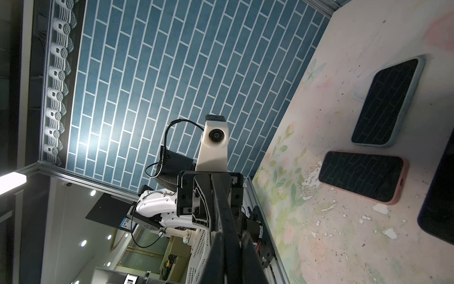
**Question:** With 12 o'clock as straight ahead, which is closer to the direction of the pink phone at (361, 177) for a viewer in front of the camera looking back at it: 9 o'clock or 3 o'clock?
**Answer:** 9 o'clock

**Question:** If this photo were placed immediately to the left of another photo, would the pink phone at (361, 177) be closer to the join than to this photo's outer edge?
**Answer:** yes

**Question:** Swinging the camera right or left: which one points it more away from the grey phone at (385, 103)?
**Answer:** left

